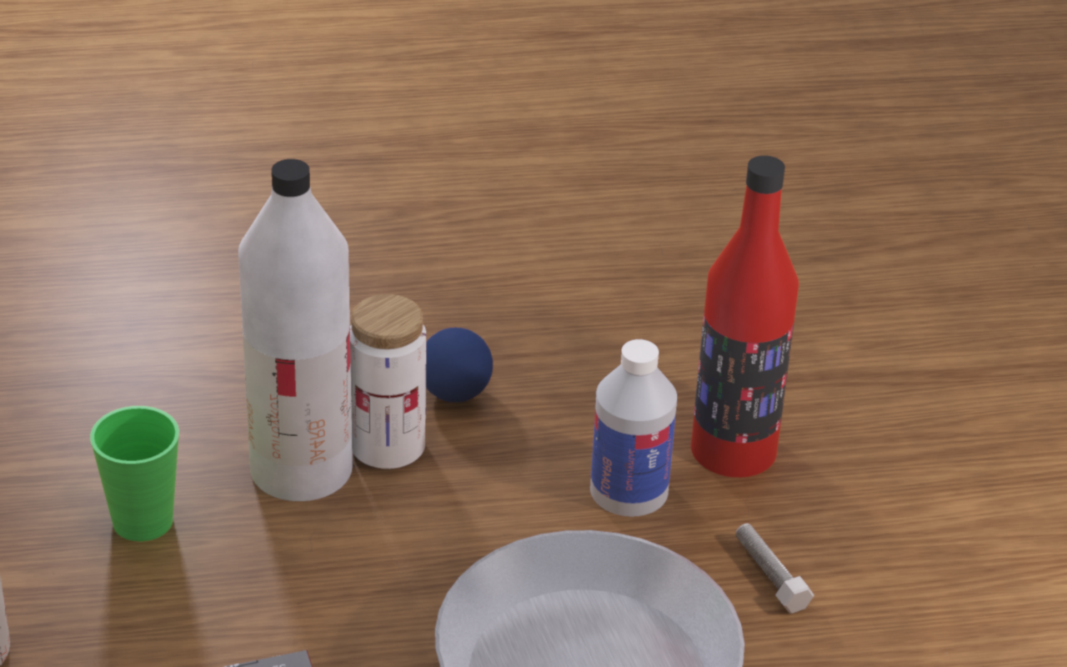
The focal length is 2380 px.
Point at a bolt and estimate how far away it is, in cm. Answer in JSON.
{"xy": [783, 581], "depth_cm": 193.6}
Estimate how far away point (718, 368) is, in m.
1.996
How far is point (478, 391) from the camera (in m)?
2.103
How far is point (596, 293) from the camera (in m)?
2.259
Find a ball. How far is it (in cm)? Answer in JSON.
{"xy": [457, 364], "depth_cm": 208.2}
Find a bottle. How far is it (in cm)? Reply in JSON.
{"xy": [296, 342], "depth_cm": 191.1}
